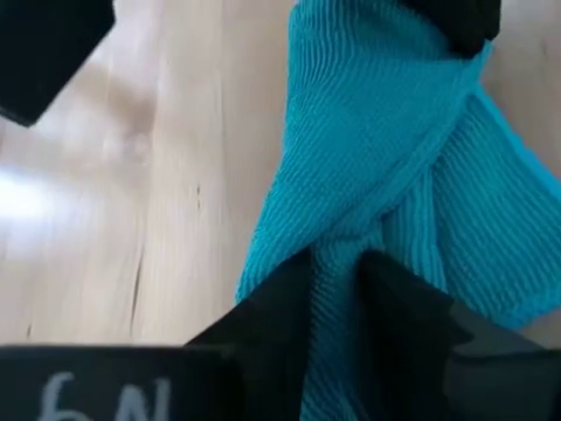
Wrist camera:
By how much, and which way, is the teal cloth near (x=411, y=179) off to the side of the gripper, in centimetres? 2.3 centimetres right.
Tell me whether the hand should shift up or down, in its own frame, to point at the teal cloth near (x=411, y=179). Up.
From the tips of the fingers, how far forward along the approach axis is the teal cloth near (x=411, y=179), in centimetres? About 1.3 centimetres.
